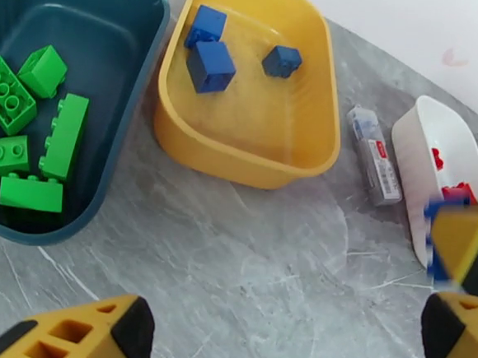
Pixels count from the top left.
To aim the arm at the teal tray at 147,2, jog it 130 mm to the left and 72 mm up.
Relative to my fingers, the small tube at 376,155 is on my right.
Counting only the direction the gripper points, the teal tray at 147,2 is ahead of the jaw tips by 245 mm.
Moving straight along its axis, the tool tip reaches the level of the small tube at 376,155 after 297 mm.
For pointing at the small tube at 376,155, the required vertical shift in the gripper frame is down.
